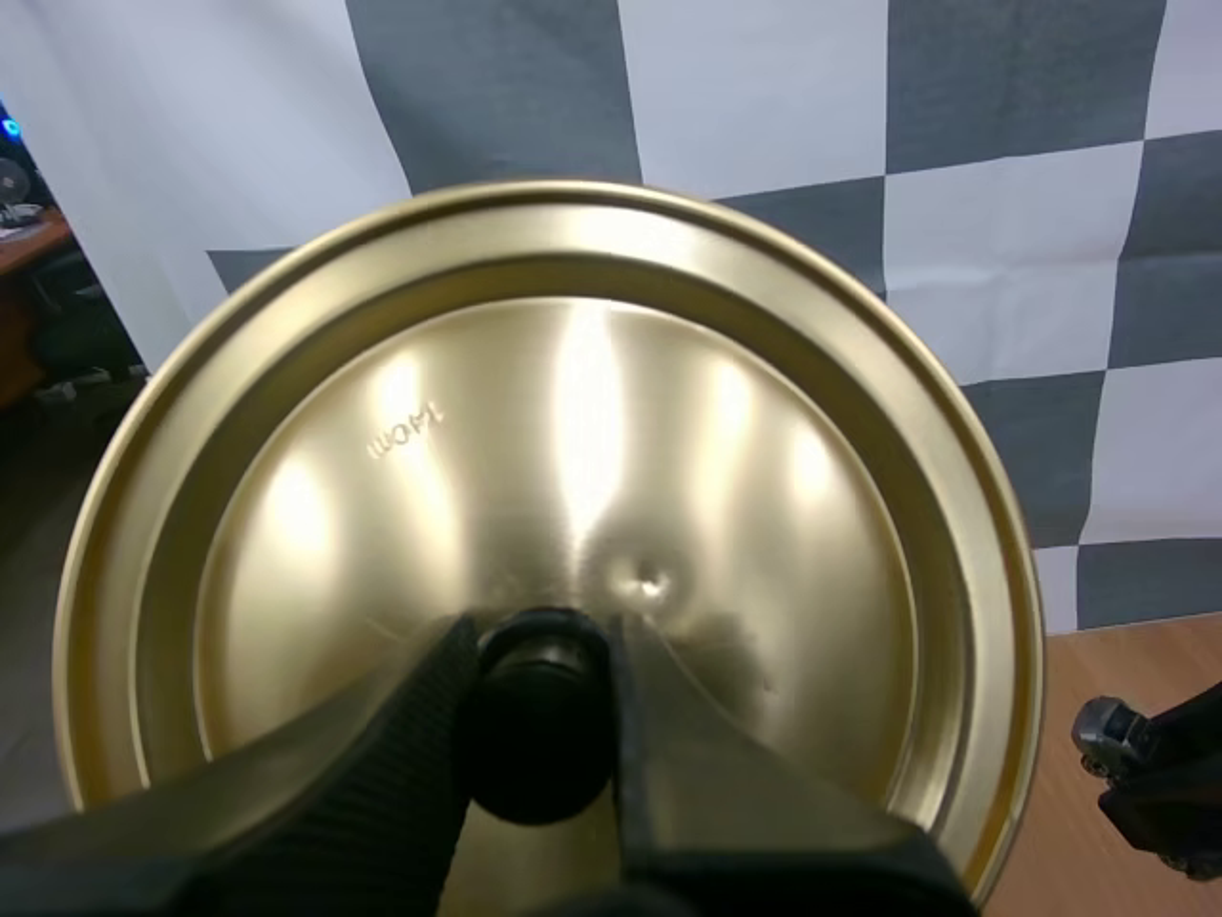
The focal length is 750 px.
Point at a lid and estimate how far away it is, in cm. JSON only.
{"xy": [503, 400], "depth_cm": 15.0}
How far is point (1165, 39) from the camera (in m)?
0.428
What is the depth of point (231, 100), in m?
0.443
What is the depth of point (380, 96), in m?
0.444
